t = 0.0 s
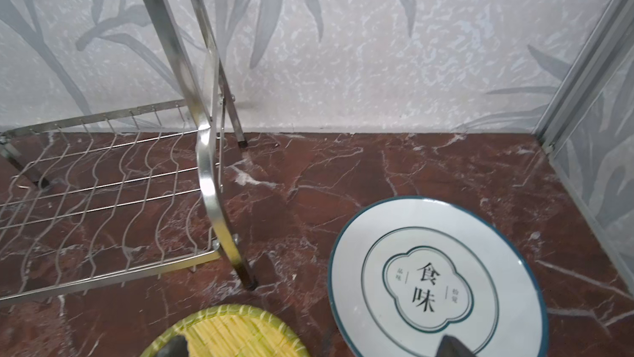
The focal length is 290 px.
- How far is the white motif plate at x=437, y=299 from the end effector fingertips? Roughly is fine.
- 24 cm
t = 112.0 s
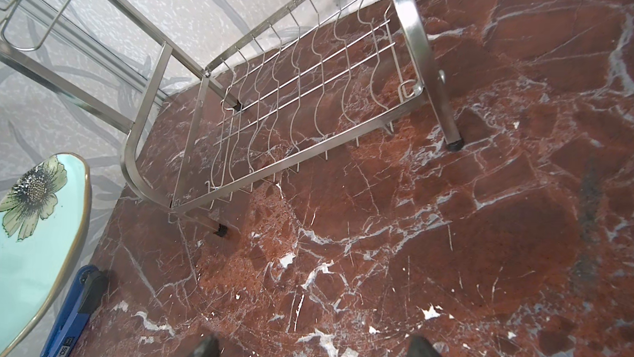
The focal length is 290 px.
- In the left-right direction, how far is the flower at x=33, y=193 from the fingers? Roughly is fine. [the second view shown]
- left 30 cm
